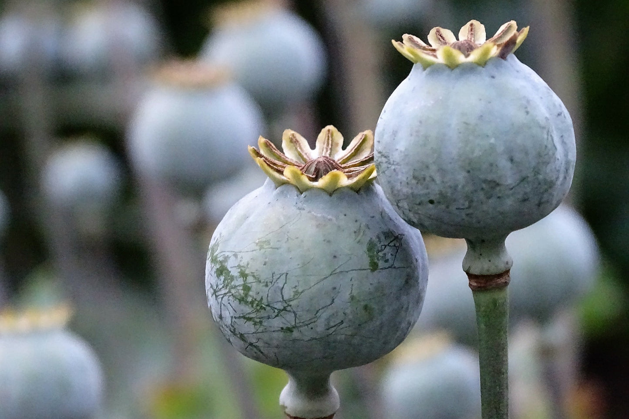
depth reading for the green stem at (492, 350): 11.4 in.
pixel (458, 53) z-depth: 11.0 in.
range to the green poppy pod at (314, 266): 11.7 in.
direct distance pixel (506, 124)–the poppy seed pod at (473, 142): 0.3 in.
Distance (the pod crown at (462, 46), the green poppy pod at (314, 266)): 2.3 in.
